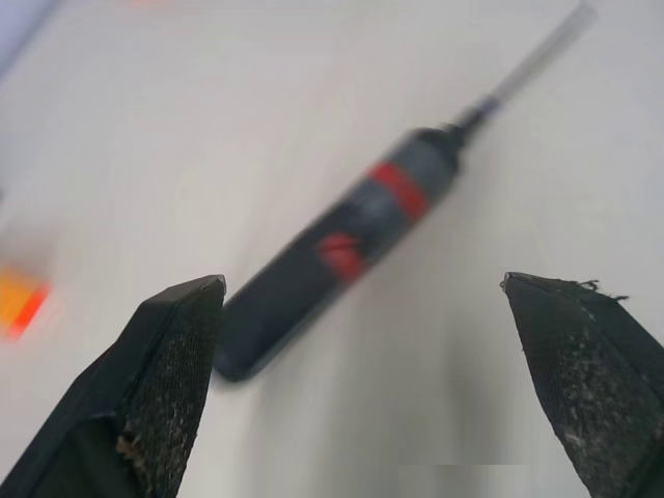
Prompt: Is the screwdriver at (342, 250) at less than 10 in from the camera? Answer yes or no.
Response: Yes

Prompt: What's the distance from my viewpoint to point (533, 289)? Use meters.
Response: Approximately 0.089 m.

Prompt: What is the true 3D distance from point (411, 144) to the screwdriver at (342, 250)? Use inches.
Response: It's about 2.4 in.

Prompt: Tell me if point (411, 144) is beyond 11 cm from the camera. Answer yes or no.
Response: Yes

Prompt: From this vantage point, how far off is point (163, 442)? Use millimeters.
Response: Roughly 66 mm from the viewpoint.

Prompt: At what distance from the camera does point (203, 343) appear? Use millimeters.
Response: Roughly 86 mm from the viewpoint.

